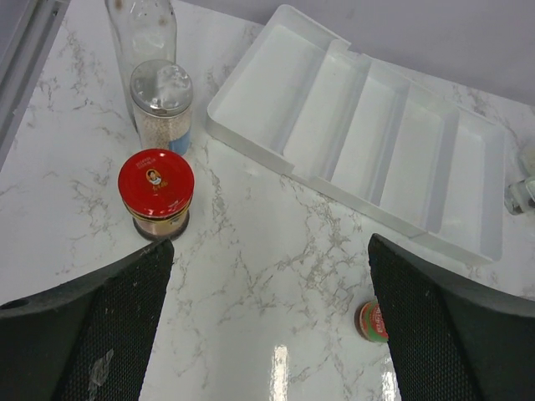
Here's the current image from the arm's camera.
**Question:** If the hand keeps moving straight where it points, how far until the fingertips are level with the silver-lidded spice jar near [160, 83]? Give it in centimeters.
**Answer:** Around 19.9 cm forward.

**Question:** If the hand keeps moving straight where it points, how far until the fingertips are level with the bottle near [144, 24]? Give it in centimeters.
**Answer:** Around 21.7 cm forward.

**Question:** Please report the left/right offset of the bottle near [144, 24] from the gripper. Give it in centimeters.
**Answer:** For the bottle near [144, 24]: 10.9 cm to the left.

